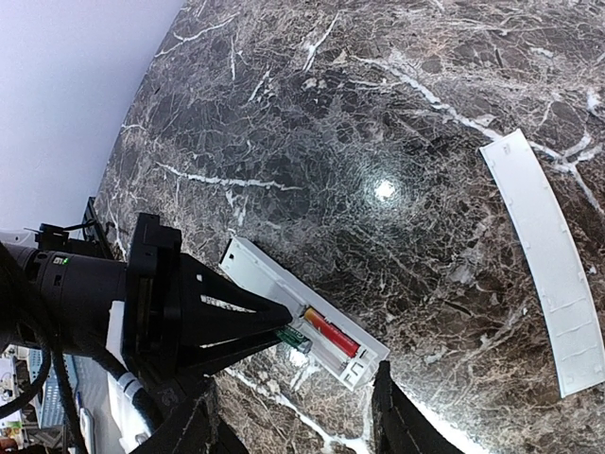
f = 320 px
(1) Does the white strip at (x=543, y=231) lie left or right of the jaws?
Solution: Right.
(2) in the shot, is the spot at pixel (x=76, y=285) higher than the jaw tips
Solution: Yes.
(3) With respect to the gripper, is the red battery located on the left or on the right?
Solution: Right.
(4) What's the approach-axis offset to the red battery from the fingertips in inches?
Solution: 3.6 inches.
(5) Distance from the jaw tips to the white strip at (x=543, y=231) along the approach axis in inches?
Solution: 2.5 inches.
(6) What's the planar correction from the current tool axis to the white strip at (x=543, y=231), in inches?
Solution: 5.2 inches to the right, 1.0 inches up.
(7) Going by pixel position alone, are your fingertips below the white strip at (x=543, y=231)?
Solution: Yes.
